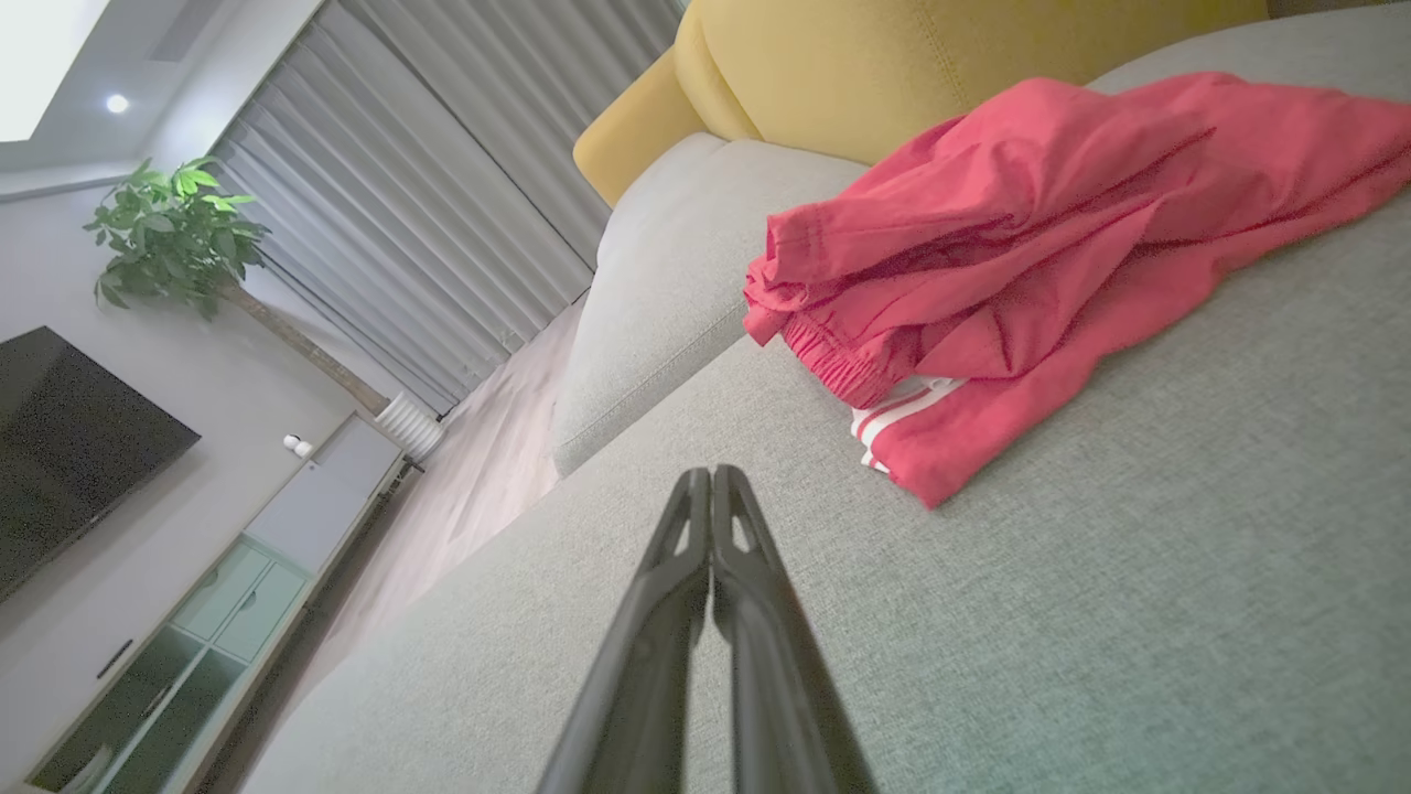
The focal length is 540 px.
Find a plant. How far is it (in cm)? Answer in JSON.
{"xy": [171, 232], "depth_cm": 259.9}
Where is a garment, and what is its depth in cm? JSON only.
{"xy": [1048, 264], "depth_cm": 18.6}
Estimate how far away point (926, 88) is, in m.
0.500
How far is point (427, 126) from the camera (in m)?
3.256
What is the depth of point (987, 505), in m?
0.184
